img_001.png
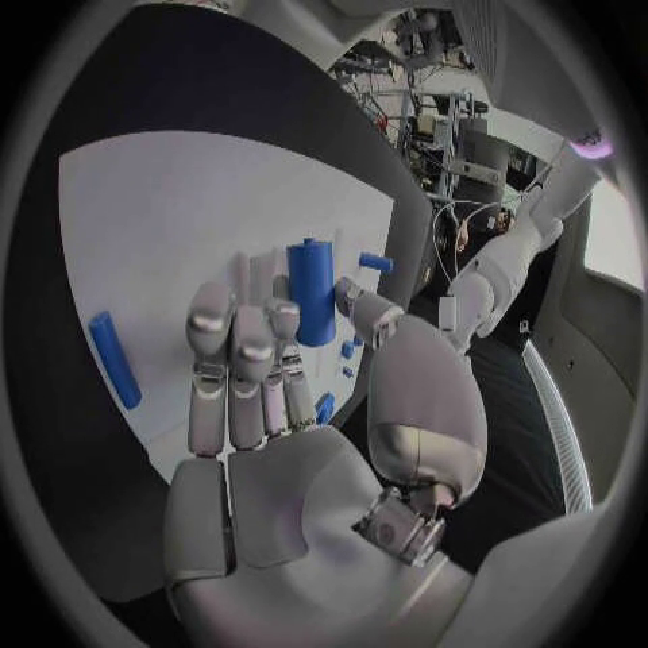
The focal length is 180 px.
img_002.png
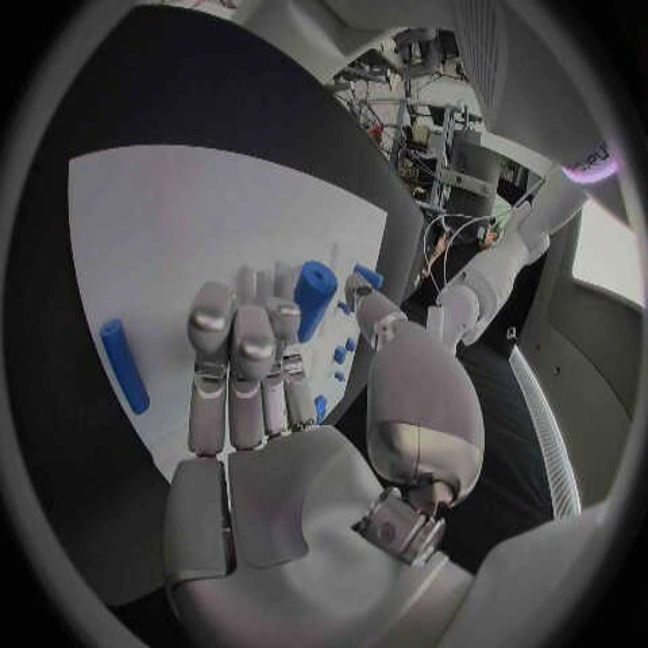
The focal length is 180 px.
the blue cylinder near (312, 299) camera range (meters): 0.150
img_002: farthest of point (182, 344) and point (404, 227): point (404, 227)
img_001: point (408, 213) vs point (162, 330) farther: point (408, 213)
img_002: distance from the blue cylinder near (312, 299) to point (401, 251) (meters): 0.410
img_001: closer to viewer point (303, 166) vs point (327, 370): point (303, 166)
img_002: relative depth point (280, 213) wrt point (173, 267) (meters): 0.047
